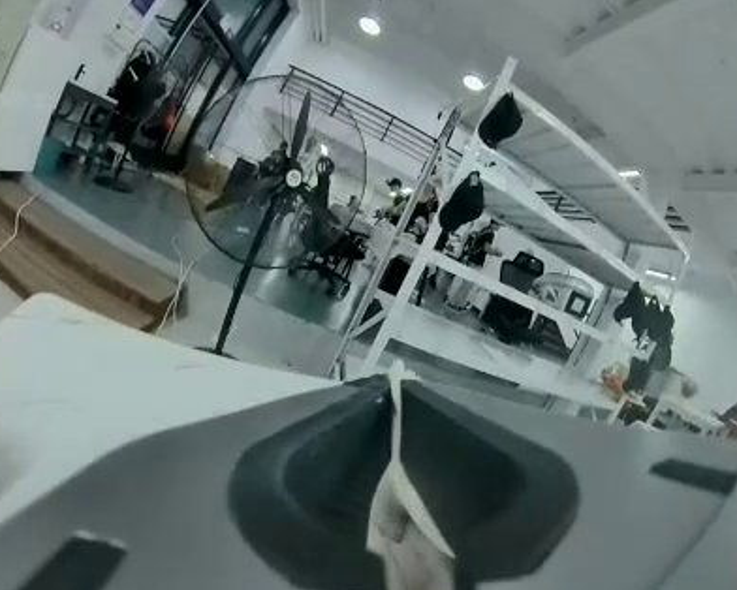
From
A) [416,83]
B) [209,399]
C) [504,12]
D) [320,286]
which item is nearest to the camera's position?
[209,399]

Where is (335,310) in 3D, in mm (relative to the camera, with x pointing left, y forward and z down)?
(258, 2243, 128)

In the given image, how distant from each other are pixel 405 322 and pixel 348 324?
0.772 m

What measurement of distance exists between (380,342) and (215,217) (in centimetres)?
83.6

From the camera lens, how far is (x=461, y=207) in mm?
1034

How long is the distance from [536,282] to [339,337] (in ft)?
4.488

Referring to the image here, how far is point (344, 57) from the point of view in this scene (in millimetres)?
5556

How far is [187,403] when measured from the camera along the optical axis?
31.5cm

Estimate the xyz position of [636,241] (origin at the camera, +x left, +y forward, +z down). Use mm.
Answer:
(-2236, 1768, -360)

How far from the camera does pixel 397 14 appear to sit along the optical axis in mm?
3838

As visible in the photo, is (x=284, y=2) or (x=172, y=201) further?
(x=284, y=2)

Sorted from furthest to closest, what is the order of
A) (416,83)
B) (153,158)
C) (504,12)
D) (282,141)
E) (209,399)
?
(416,83) > (153,158) > (504,12) > (282,141) > (209,399)

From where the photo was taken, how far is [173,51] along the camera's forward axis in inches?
102.78

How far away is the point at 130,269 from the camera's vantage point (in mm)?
1418

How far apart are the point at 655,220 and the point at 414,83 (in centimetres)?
675.7

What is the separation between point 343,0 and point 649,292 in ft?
23.042

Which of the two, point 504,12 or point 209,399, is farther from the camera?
point 504,12

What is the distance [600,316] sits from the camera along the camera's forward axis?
6.758 feet

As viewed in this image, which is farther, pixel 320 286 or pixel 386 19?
pixel 386 19

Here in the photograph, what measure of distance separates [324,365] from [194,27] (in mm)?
4931

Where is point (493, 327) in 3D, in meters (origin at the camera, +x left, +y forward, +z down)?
(-1.171, 2.554, 0.337)

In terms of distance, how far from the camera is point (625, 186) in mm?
1155

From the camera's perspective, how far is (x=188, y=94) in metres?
3.600
